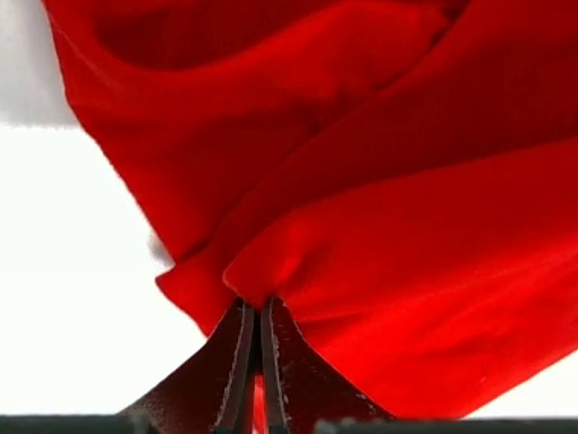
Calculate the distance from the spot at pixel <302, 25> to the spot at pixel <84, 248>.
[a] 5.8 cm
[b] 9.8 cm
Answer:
b
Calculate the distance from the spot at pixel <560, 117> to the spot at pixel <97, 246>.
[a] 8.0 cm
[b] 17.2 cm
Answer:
b
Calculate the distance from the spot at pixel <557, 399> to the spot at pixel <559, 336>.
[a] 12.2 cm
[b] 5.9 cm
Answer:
a
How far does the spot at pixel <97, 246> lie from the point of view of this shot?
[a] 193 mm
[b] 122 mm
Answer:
a
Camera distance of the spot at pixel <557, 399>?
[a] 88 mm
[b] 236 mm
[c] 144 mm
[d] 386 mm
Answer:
d
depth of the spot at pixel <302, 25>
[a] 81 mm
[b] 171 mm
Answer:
b
